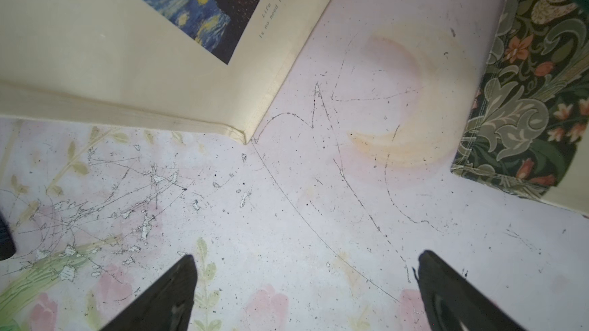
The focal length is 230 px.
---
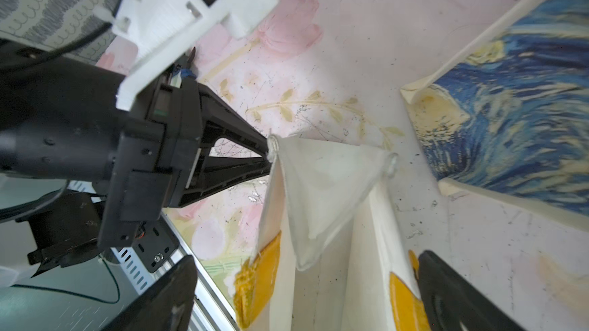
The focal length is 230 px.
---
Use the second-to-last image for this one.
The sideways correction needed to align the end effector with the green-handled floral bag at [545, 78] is 193 millimeters to the right.
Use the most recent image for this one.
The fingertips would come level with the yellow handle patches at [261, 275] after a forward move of 14 millimeters.
